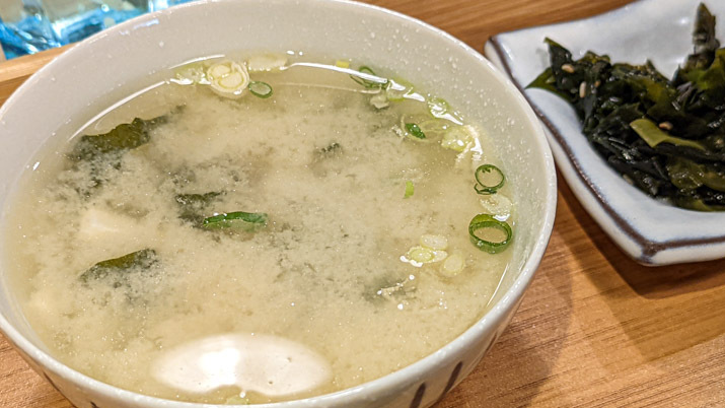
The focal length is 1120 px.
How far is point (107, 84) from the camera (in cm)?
26.0
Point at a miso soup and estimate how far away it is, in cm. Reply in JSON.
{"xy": [260, 232], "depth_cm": 23.9}
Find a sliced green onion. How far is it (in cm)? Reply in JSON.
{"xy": [235, 221], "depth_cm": 24.0}
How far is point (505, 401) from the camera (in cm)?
24.3
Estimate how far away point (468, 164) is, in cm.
25.6
